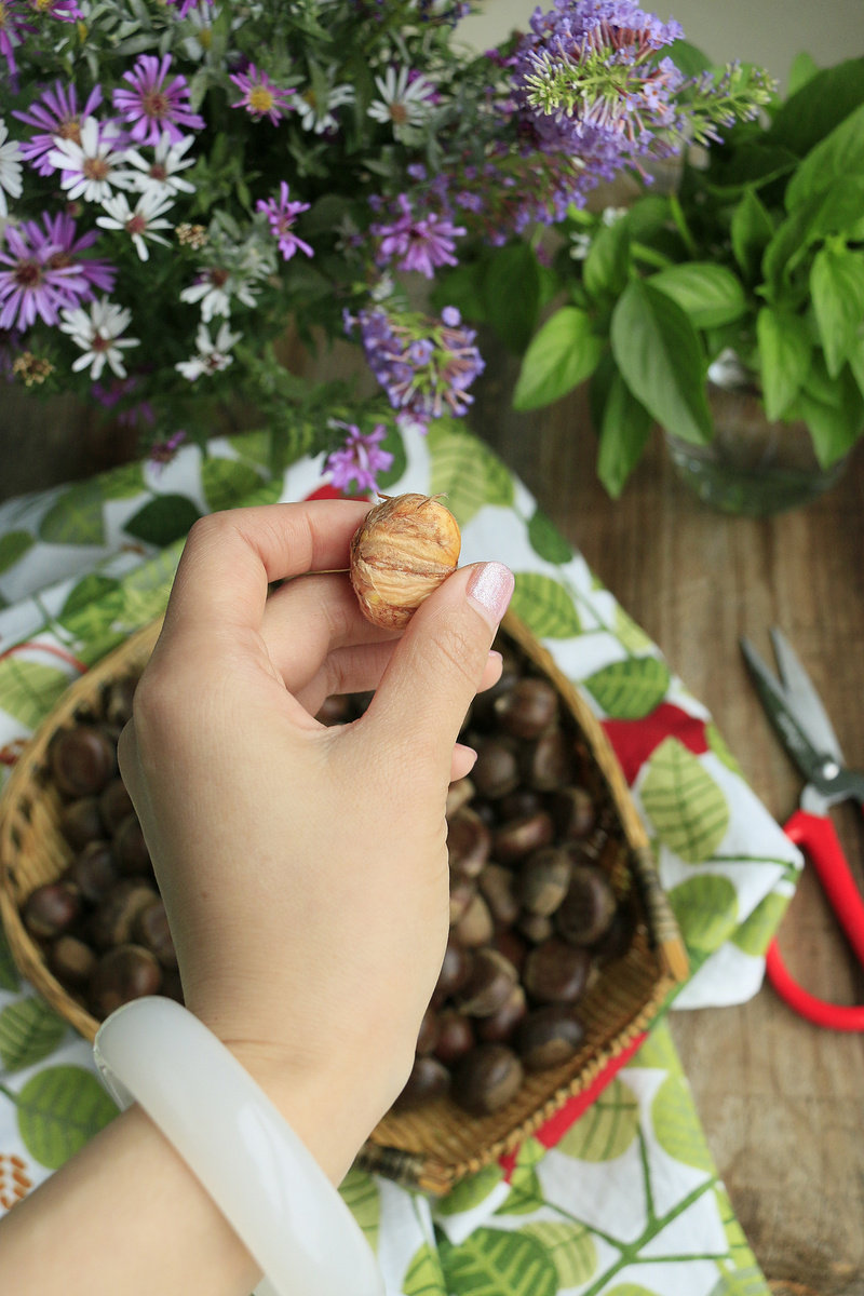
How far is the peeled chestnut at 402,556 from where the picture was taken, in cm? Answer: 30.9
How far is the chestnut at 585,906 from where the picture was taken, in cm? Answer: 45.4
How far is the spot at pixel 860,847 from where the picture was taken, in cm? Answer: 50.0
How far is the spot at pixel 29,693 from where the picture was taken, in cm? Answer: 48.3
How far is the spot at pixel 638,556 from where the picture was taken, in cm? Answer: 56.9
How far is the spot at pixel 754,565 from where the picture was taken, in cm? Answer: 56.1
